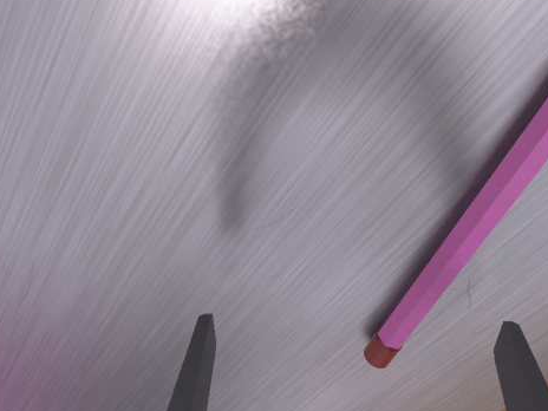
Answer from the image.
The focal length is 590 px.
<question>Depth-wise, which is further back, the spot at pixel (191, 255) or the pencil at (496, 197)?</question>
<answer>spot at pixel (191, 255)</answer>
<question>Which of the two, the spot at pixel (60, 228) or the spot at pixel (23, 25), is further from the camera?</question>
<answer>spot at pixel (60, 228)</answer>
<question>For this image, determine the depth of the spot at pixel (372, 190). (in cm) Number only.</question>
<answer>12.1</answer>
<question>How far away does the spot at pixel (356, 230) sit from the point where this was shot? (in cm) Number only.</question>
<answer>12.8</answer>
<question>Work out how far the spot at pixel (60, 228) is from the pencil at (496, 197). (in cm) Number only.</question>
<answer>9.3</answer>
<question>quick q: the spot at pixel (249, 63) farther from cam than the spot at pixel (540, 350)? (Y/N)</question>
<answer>N</answer>
